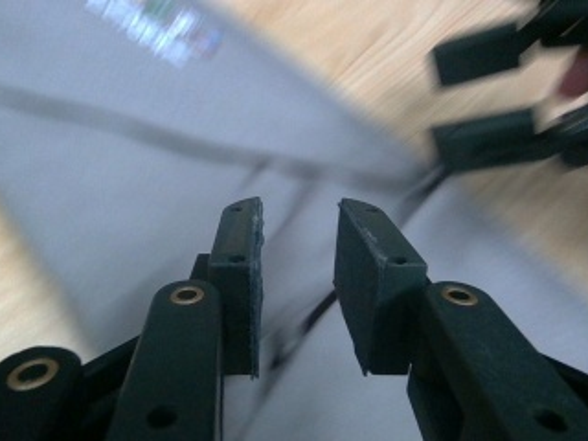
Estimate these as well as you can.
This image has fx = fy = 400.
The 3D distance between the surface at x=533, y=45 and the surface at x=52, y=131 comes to 23 cm.
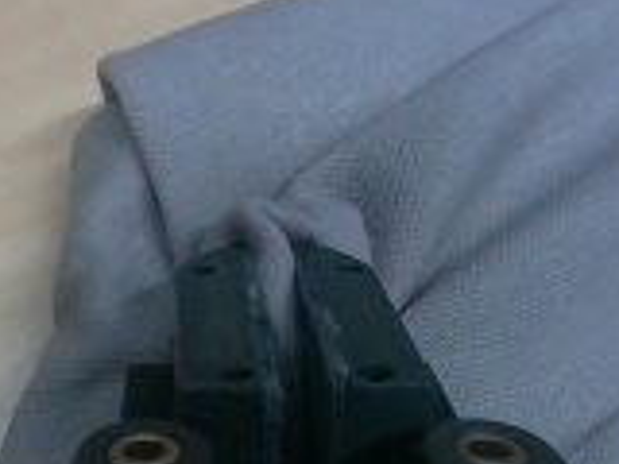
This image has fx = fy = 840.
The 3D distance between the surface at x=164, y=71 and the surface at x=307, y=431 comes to 6 cm.
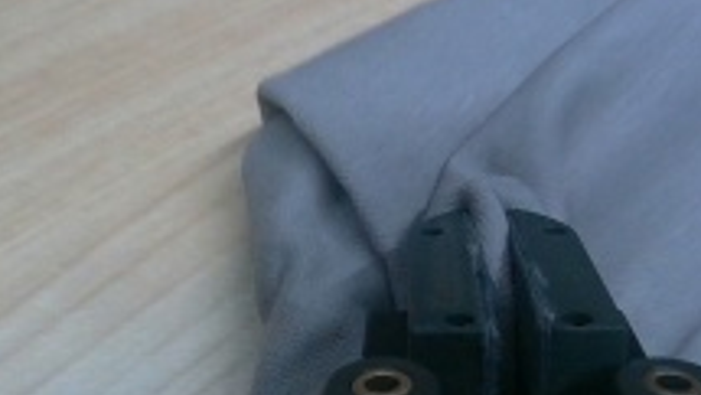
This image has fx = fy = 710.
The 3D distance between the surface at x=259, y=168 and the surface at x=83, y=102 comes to 5 cm.
